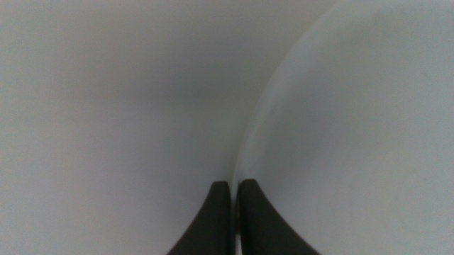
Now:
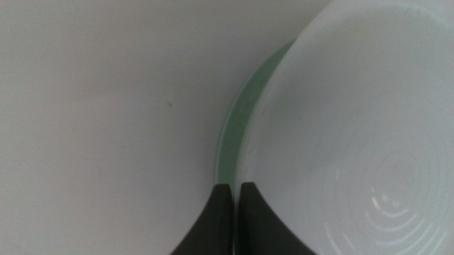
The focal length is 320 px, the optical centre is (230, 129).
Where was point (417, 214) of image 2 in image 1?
out of view
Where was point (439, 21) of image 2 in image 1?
out of view
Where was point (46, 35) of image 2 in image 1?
out of view
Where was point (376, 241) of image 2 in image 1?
out of view
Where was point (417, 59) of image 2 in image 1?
out of view
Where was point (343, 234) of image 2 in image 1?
out of view
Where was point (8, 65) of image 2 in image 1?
out of view
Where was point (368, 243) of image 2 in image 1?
out of view
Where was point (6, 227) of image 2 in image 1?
out of view
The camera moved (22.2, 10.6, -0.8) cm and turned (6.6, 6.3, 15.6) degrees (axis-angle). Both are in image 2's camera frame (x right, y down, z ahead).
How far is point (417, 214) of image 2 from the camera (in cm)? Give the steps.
In image 1: out of view, so can't triangulate
Estimated depth ≈ 14.2 cm
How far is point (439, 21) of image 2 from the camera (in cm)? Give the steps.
In image 1: out of view, so can't triangulate
Estimated depth ≈ 13.3 cm
